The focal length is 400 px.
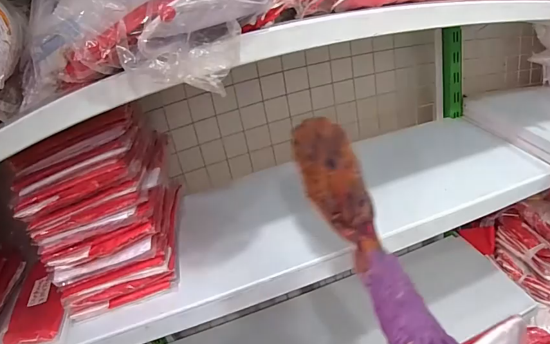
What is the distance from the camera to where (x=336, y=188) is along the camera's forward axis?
1.403ft

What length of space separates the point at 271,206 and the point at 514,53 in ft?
2.418

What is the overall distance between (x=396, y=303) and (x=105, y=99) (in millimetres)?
366

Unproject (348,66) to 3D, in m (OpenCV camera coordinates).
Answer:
(0.145, -0.223, 0.808)

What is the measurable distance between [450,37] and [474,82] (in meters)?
0.176

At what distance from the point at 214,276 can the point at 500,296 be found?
641 mm

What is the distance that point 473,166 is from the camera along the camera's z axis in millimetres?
634

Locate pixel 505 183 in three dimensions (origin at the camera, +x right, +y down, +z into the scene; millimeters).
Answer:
(379, 14, 577)

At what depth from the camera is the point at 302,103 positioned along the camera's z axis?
0.823 m

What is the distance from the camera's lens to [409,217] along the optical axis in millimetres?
561

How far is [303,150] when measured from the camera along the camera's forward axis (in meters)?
0.469

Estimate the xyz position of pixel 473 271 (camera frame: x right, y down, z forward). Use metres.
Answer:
(0.473, 0.242, 0.851)

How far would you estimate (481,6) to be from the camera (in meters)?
0.434

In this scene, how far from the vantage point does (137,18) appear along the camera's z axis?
1.054 ft

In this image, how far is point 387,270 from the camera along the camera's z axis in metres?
0.388

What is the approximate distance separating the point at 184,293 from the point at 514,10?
0.602m

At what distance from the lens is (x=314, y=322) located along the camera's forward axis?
2.813 ft
